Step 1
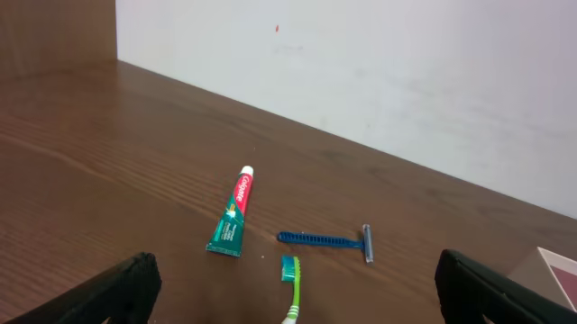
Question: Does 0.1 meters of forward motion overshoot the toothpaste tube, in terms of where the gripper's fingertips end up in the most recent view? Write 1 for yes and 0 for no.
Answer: 0

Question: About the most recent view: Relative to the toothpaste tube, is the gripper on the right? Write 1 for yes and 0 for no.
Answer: 1

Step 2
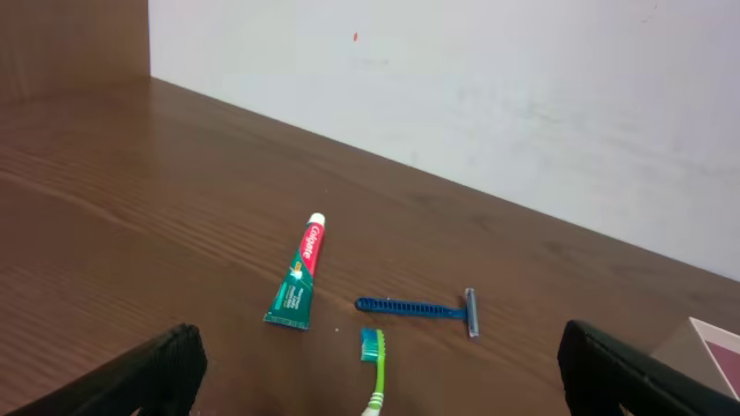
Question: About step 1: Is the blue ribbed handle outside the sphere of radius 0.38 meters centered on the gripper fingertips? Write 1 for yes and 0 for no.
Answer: 0

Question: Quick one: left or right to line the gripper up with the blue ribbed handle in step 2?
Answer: right

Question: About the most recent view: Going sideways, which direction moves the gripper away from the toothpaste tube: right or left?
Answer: right

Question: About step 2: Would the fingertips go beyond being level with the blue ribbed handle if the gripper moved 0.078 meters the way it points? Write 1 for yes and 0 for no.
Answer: 0

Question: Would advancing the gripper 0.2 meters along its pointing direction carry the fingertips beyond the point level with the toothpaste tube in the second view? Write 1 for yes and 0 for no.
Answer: 1

